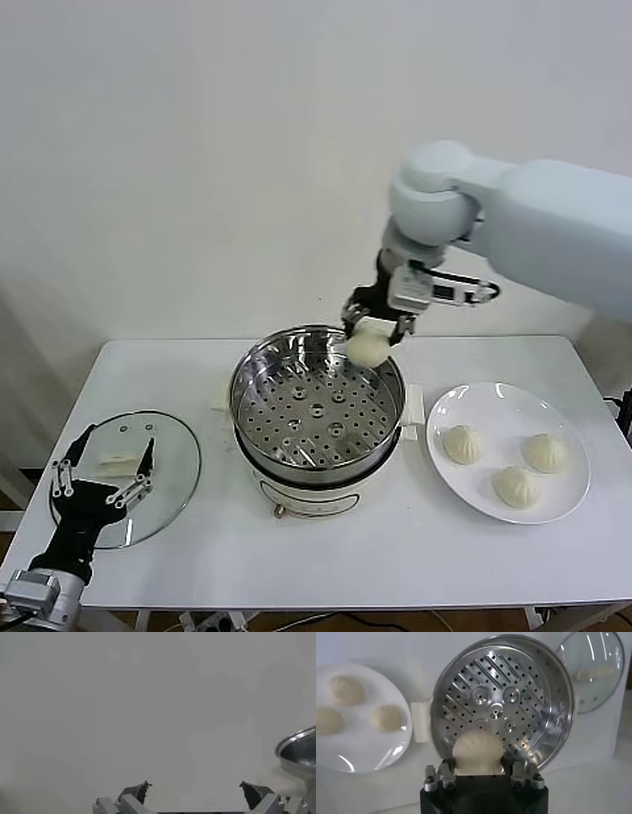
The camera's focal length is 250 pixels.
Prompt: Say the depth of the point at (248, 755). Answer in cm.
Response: approximately 64.3 cm

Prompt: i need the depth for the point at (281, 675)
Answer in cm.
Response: approximately 61.0 cm

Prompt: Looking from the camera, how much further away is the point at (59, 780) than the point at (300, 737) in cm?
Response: approximately 24.0 cm

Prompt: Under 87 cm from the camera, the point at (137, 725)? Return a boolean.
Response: true

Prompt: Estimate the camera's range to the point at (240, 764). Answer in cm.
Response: approximately 64.7 cm

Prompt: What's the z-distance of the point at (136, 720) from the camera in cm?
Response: approximately 65.0 cm

